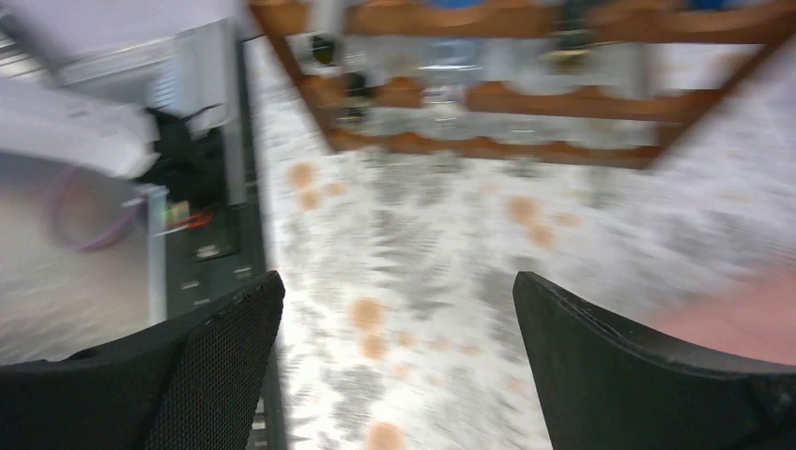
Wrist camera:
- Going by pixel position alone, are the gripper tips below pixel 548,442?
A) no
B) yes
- A
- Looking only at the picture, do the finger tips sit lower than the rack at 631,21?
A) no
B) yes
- B
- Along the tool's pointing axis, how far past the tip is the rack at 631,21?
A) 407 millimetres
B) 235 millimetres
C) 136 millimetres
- B
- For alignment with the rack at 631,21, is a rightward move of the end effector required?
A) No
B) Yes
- B
